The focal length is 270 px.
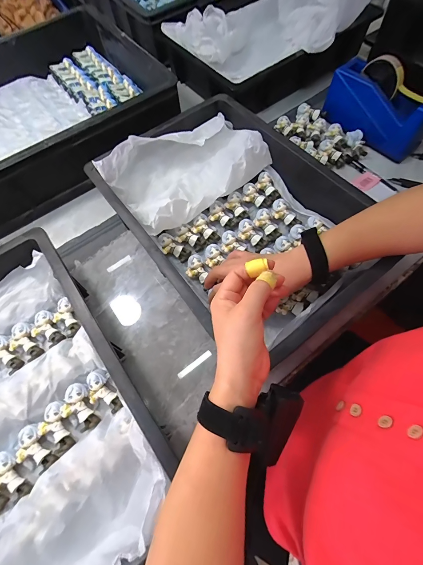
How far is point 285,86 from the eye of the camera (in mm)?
602

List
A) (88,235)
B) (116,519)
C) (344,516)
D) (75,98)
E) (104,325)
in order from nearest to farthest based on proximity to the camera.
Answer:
1. (344,516)
2. (116,519)
3. (104,325)
4. (88,235)
5. (75,98)

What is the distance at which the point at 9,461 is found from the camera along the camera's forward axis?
1.106 ft

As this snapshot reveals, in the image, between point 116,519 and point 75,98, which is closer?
point 116,519

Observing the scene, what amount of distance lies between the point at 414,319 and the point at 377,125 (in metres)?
0.379

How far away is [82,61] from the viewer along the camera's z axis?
25.95 inches

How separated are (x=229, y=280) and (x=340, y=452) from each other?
18.7 centimetres

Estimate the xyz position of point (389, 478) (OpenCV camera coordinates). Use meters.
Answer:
(0.131, 0.144, 0.202)

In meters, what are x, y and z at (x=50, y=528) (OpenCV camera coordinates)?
(-0.181, 0.278, 0.310)

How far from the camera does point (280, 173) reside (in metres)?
0.500

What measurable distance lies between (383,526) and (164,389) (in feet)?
0.906

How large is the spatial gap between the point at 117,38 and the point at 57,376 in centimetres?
67.4

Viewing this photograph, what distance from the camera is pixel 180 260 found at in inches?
18.78

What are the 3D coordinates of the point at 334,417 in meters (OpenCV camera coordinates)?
(0.129, 0.141, 0.288)

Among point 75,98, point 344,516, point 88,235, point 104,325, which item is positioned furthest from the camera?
point 75,98

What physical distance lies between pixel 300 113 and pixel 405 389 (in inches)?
21.58

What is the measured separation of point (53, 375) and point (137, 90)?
0.608 metres

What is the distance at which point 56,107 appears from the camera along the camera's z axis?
0.629m

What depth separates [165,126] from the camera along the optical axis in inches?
20.40

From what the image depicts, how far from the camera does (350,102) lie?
19.58 inches

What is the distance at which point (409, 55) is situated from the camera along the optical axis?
1.502 feet

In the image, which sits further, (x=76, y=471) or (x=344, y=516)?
(x=76, y=471)
